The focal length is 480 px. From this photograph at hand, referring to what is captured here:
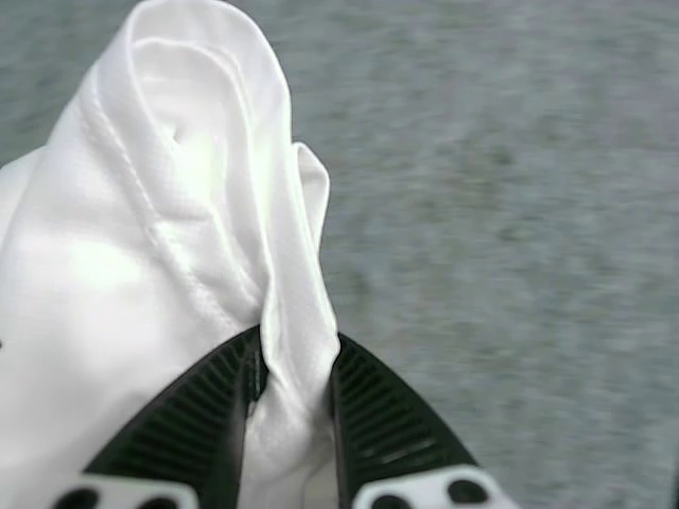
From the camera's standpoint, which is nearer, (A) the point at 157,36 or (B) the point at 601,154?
(A) the point at 157,36

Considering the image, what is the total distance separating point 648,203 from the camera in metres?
0.173

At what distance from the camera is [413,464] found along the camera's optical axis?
83 mm

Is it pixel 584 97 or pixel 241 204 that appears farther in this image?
pixel 584 97

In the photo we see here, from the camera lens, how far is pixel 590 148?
0.578 ft

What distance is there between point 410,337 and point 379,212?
0.159ft

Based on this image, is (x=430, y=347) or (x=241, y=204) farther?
(x=430, y=347)

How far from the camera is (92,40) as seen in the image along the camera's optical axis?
203 mm

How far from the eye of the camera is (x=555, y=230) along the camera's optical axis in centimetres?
17.5

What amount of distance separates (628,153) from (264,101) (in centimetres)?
13.2

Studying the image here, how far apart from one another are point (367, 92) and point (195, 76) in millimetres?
73

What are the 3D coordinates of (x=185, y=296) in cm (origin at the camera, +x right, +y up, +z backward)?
(-4.4, -1.1, -13.1)

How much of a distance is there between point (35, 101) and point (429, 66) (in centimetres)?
16.6

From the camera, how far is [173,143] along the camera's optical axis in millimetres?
129

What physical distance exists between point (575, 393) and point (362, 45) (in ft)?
0.500

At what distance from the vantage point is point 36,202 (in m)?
0.127

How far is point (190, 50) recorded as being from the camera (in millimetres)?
132

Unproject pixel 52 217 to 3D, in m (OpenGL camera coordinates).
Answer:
(-0.078, 0.010, -0.127)

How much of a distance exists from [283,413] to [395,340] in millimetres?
66

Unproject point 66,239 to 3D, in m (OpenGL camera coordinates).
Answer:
(-0.075, 0.004, -0.128)

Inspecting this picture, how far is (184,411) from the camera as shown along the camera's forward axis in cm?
9.1
